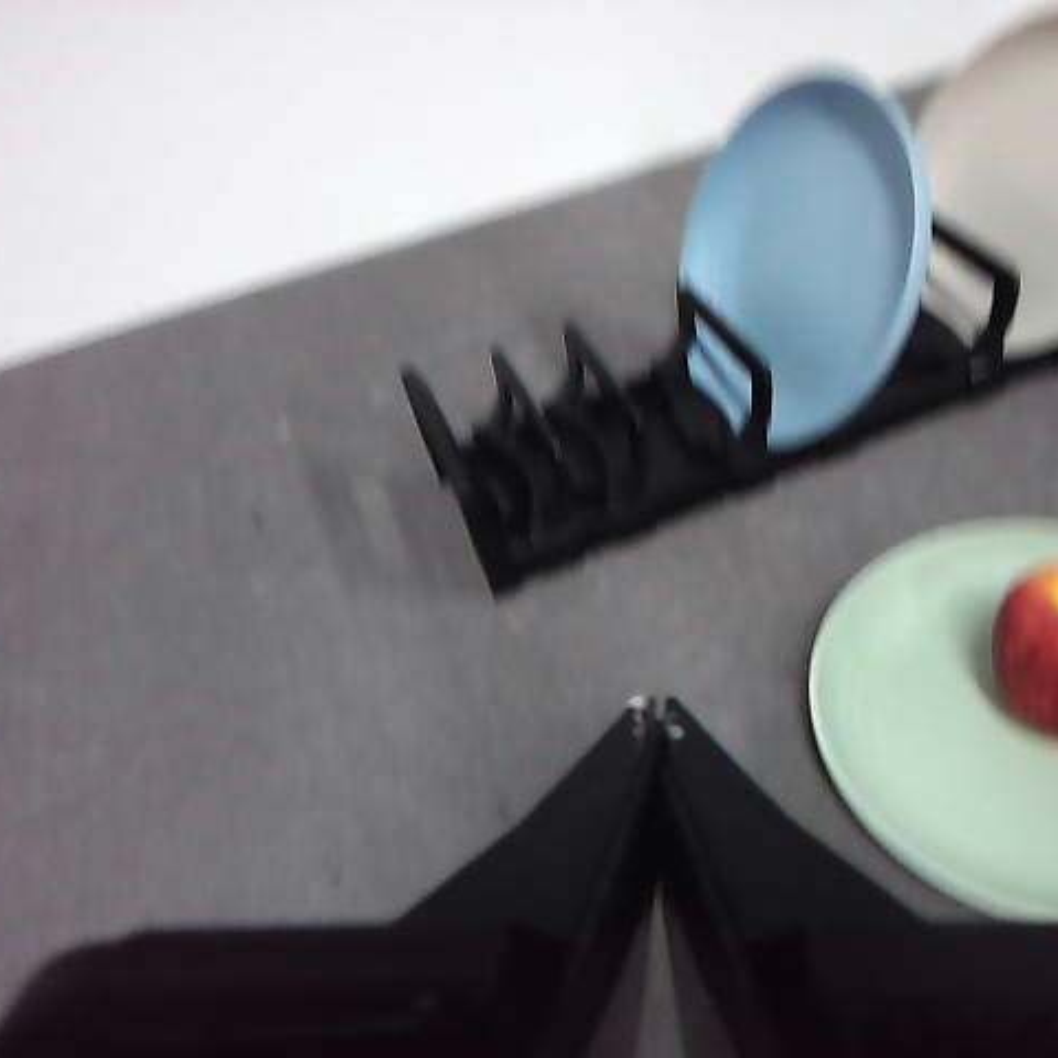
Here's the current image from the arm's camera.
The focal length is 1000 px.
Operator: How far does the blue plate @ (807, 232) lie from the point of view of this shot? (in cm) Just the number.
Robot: 56.1
